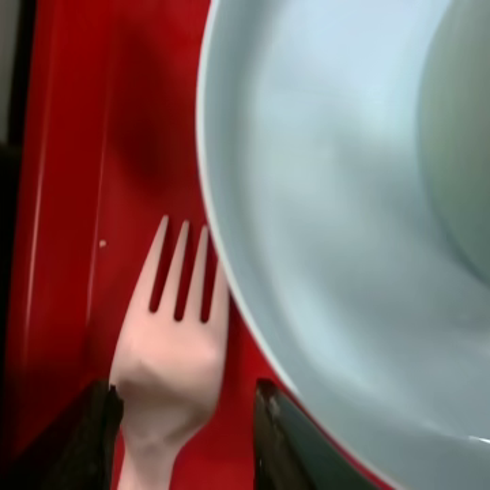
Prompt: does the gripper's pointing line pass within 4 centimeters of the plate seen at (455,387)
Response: no

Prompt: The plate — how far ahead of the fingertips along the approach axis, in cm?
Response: 1.3 centimeters

